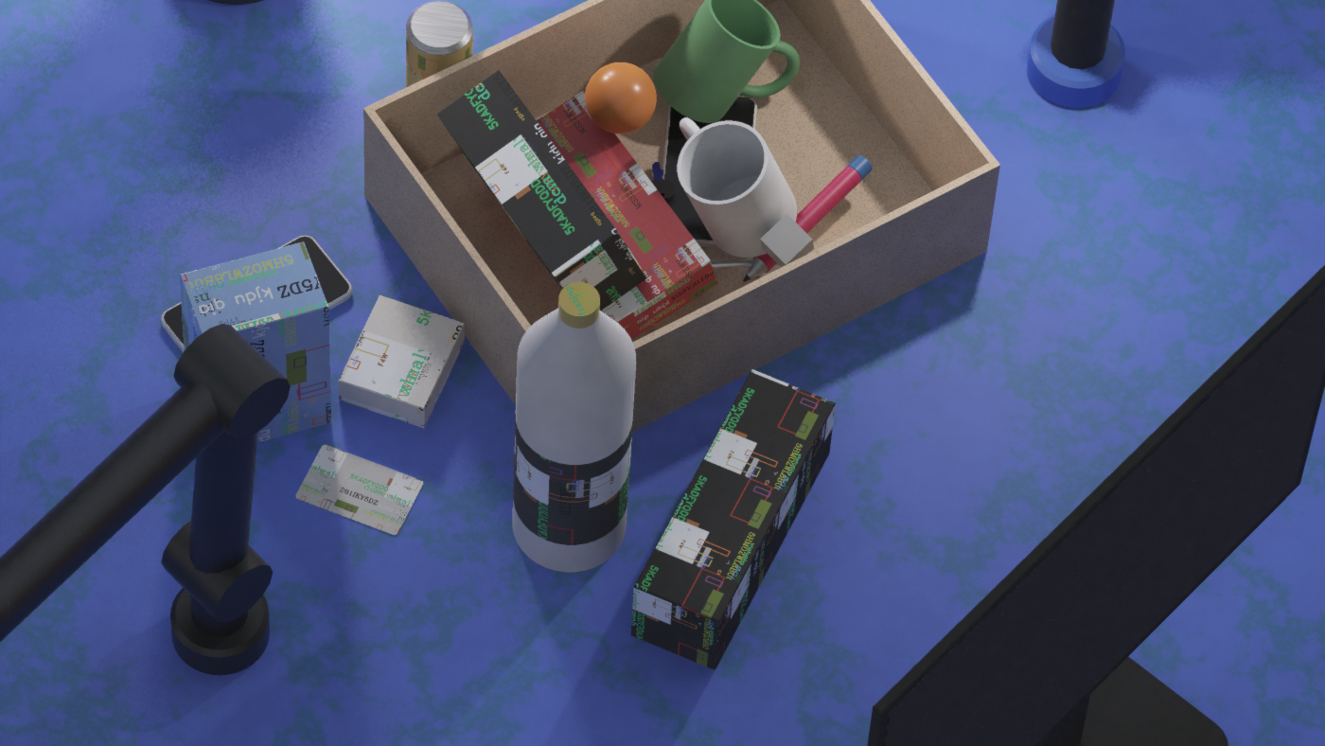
Q1. Tell me how far into the scene the mug at column 722, row 59 sits, measured from the camera. Use a full sentence.
A1. The mug at column 722, row 59 is at a depth of 4.44 m.

Q2. Compute the depth of the marker at column 819, row 207 in camera coordinates. Use a full sentence.
A2. Measured from the camera, the marker at column 819, row 207 is 4.43 m away.

Q3. How much distance separates the camera from the card at column 360, row 489? Use a full sentence.
A3. The distance from the camera to the card at column 360, row 489 is 4.32 m.

Q4. Camera distance of the cube at column 786, row 241? Use a full sentence.
A4. In camera coordinates, the cube at column 786, row 241 has a depth of 4.36 m.

Q5. What distance separates pixel column 858, row 739 from the camera? Use a full sentence.
A5. The camera's distance to pixel column 858, row 739 comes out to 4.22 m.

Q6. How far do you reckon the cube at column 786, row 241 is from the card at column 360, row 489? Use a full sentence.
A6. Taking depth into account, the cube at column 786, row 241 and the card at column 360, row 489 are 0.39 m apart.

